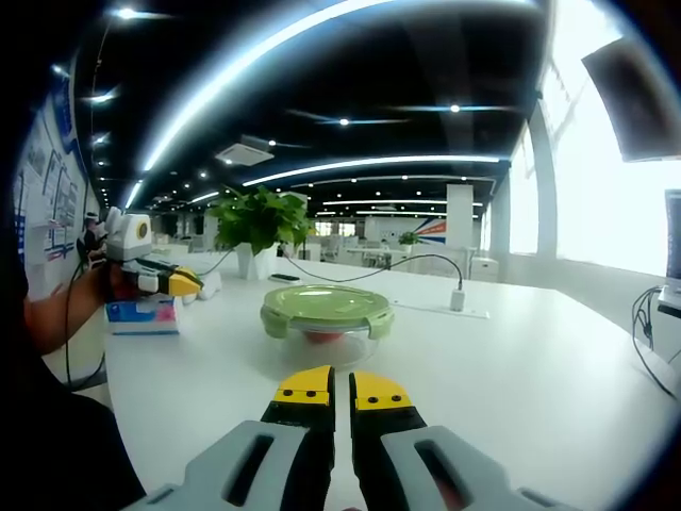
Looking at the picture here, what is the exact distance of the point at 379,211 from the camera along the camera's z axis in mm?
5331

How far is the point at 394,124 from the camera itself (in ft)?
9.979

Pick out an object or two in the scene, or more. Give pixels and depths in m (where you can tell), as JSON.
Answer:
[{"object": "potted plant", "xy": [255, 229], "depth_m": 0.637}, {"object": "tomato", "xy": [322, 338]}, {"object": "white plug", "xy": [458, 298], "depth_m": 0.486}]

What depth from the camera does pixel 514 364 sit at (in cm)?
23.2

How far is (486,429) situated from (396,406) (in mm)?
148

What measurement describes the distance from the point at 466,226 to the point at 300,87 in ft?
13.728

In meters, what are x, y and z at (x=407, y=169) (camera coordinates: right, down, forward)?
(1.199, -2.015, 4.560)

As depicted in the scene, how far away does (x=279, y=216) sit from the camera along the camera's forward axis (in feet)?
2.145

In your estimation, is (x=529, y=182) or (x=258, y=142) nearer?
(x=529, y=182)

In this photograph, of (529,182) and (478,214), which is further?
(478,214)

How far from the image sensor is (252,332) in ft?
1.057

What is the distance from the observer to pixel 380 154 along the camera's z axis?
400.0 centimetres

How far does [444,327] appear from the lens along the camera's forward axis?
1.289 feet

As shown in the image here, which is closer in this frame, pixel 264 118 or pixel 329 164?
pixel 264 118

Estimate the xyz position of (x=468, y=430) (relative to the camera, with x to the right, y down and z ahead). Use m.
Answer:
(0.101, 0.147, 0.135)

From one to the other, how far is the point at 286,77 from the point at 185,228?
15.691 ft

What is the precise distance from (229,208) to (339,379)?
567 mm

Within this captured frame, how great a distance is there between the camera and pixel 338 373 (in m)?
0.239
